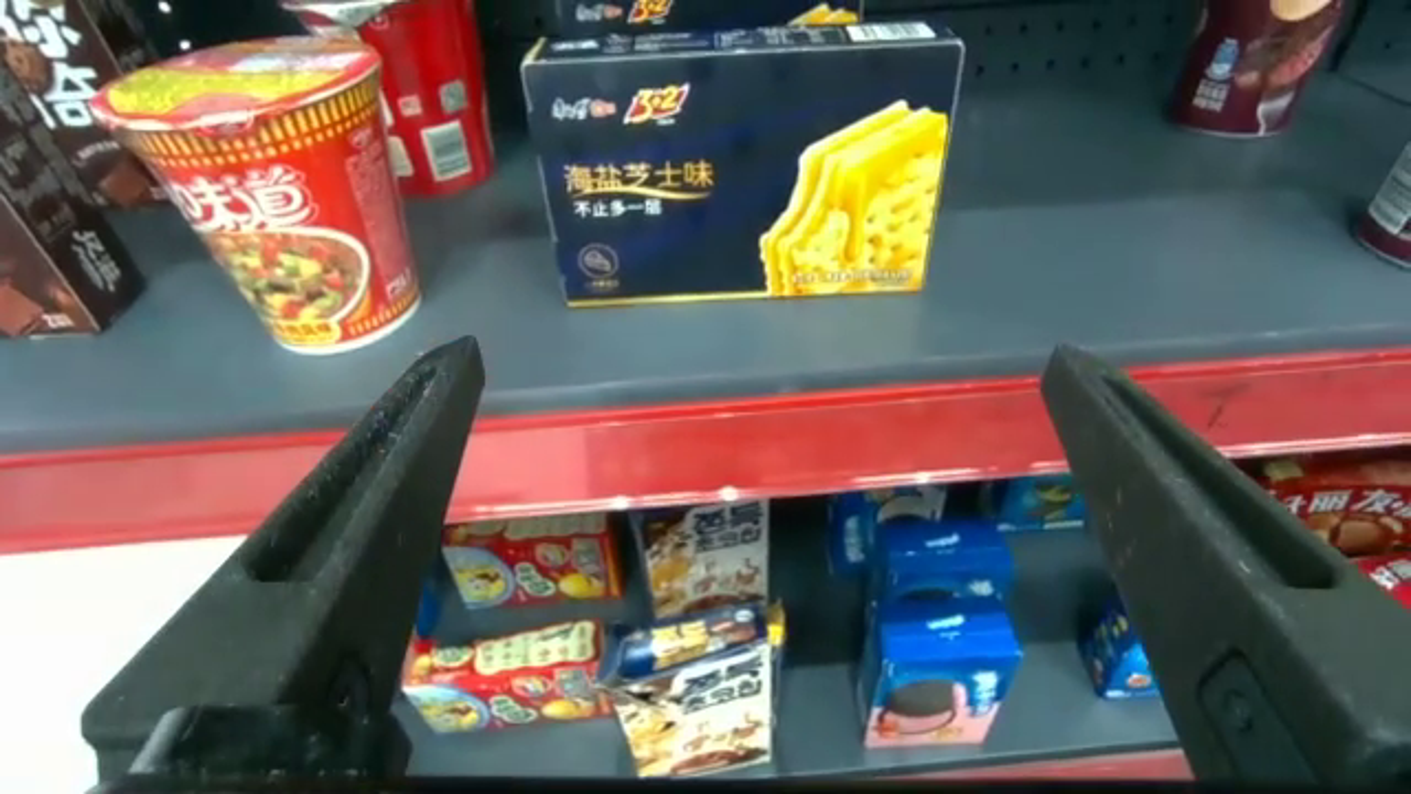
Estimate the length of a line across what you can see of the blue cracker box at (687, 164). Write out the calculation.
Actual span ≈ 15.9 cm
Edges: (538, 171), (947, 153)
Span in the image = √((947 − 538)² + (171 − 153)²) = 409 px
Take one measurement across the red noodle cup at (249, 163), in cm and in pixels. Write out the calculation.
Actual span ≈ 11.7 cm
Edges: (230, 45), (278, 343)
Span in the image = √((278 − 230)² + (343 − 45)²) = 302 px
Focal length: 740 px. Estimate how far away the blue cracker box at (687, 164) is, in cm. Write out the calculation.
Depth = focal length × actual span ÷ span in the image = 740 × 15.9 ÷ 409 = 28.8 cm
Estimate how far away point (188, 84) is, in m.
0.26
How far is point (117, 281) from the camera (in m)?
0.33
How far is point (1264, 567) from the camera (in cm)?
8.3
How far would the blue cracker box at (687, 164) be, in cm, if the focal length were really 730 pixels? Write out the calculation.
Depth = focal length × actual span ÷ span in the image = 730 × 15.9 ÷ 409 = 28.4 cm
